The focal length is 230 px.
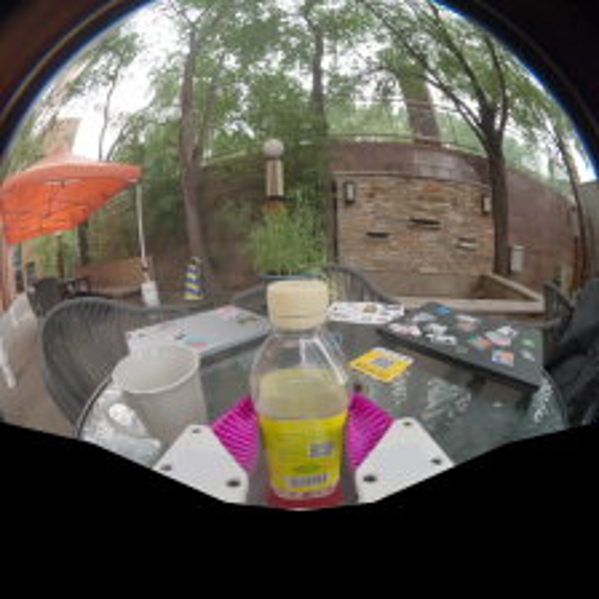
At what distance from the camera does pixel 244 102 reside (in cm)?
220.3

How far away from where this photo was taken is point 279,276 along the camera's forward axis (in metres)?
0.520

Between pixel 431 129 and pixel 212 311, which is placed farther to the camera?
pixel 431 129

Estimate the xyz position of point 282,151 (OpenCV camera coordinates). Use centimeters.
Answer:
(-21.0, -163.3, 221.9)

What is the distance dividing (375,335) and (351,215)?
2897 millimetres

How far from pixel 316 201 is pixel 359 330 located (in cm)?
251.9

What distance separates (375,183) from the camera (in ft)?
9.279

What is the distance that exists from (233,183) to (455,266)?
3303 mm

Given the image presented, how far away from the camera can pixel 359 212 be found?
9.823 feet

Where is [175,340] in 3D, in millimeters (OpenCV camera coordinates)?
(-245, 83, 403)

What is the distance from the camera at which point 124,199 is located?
265.0 cm

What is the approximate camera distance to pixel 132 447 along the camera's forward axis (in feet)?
0.502

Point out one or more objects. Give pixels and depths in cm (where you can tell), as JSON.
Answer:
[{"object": "round dark glass-topped patio table", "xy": [496, 402]}, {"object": "stone wall", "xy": [415, 220], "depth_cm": 284.1}]

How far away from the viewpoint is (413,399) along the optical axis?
0.254m

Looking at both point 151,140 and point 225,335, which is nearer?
point 225,335

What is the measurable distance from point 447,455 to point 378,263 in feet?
10.456

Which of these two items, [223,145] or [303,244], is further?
[223,145]

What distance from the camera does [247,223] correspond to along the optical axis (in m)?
2.697
